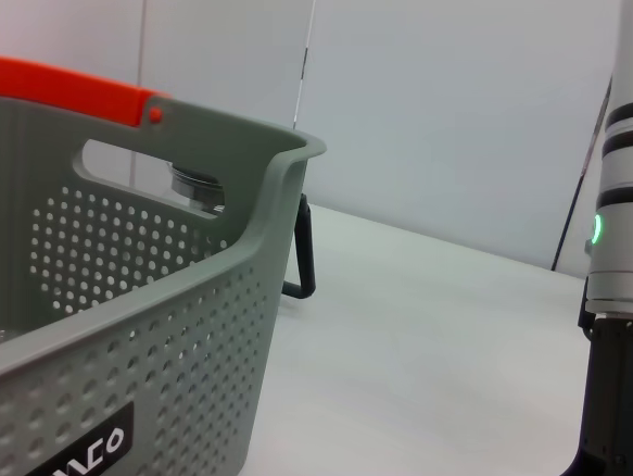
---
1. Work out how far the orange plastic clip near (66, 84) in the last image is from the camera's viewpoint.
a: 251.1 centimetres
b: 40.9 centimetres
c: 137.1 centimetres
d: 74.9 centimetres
b: 40.9 centimetres
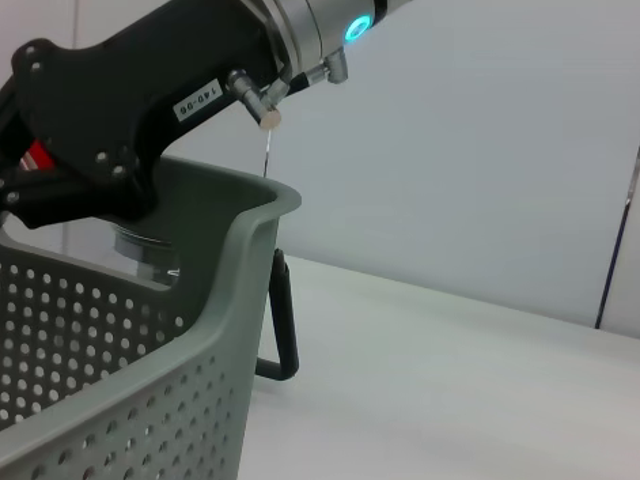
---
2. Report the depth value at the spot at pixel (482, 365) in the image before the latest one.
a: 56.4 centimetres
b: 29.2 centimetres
a: 56.4 centimetres
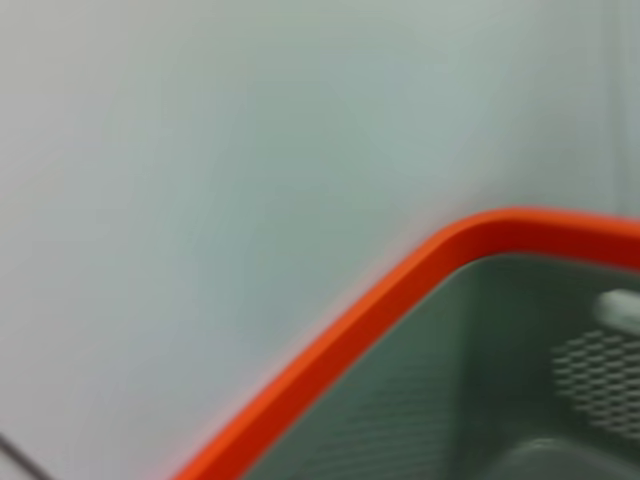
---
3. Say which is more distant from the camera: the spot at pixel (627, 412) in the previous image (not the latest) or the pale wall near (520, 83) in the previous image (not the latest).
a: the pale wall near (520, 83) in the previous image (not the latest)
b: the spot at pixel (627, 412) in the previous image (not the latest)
a: the pale wall near (520, 83) in the previous image (not the latest)
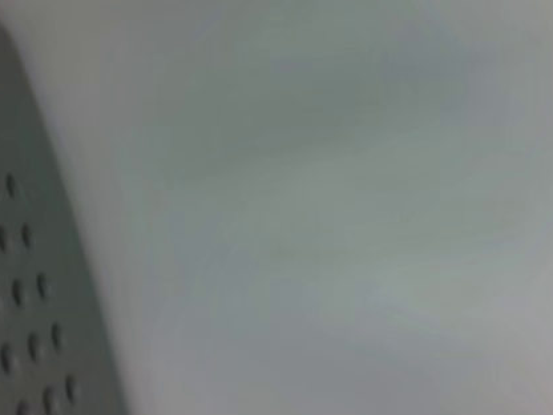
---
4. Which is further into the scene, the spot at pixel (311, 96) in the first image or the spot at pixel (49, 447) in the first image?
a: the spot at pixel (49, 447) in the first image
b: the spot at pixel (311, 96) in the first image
b: the spot at pixel (311, 96) in the first image
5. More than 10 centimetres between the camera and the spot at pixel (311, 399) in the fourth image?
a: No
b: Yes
b: Yes
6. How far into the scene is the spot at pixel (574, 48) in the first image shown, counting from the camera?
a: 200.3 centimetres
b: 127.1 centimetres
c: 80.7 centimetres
c: 80.7 centimetres
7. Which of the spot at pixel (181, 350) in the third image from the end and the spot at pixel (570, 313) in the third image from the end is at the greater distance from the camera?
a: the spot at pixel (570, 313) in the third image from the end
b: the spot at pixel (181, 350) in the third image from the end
a: the spot at pixel (570, 313) in the third image from the end
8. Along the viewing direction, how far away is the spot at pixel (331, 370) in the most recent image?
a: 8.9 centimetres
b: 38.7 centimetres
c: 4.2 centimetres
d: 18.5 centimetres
d: 18.5 centimetres
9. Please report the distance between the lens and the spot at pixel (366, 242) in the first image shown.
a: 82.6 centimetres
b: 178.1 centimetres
a: 82.6 centimetres
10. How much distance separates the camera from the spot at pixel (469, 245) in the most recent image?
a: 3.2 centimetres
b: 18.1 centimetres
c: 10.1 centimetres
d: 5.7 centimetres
b: 18.1 centimetres
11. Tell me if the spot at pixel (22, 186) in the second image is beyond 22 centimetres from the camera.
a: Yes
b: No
a: Yes
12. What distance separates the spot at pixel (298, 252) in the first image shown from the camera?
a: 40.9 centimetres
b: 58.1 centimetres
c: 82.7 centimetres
b: 58.1 centimetres
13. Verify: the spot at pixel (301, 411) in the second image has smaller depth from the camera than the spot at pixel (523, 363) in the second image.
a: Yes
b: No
a: Yes
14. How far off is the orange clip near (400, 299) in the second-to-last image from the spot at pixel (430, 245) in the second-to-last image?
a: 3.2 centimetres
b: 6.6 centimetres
a: 3.2 centimetres
